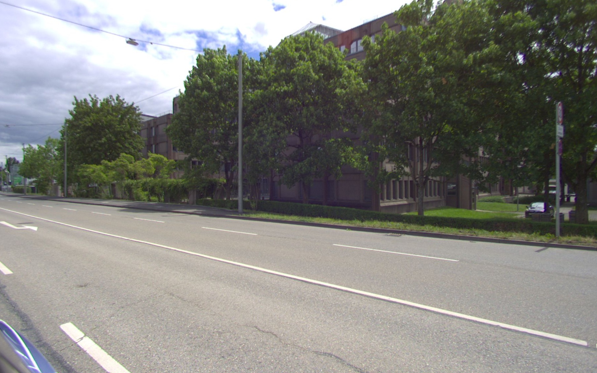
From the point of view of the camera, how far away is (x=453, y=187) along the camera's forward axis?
4273cm

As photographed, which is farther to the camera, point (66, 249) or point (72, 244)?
point (72, 244)

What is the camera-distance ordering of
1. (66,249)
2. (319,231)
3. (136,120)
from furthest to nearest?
(136,120) → (319,231) → (66,249)

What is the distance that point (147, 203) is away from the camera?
93.5ft

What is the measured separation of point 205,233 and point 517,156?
13199 millimetres

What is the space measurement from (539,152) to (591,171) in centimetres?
630

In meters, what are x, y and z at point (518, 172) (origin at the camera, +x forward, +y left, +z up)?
(15.43, -10.02, 0.60)

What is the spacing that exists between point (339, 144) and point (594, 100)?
477 inches

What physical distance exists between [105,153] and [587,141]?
49806 millimetres

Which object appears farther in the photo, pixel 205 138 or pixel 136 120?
pixel 136 120

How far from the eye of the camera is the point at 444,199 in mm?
38954

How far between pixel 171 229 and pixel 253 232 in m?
3.17

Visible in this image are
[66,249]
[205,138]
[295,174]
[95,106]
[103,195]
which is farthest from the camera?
[95,106]

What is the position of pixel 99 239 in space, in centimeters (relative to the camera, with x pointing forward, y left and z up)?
(929, 571, -147)

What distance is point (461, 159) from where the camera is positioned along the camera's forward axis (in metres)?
18.4

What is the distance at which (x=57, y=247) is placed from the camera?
26.5 feet

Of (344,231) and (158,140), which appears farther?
(158,140)

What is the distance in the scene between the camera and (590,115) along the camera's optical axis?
1442 cm

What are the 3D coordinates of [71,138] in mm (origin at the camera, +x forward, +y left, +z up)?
(49053, 34721, 7087)

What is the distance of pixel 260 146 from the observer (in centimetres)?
1976

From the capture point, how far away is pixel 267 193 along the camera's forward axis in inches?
1419

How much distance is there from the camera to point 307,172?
759 inches

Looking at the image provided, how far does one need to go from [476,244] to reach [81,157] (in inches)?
1970
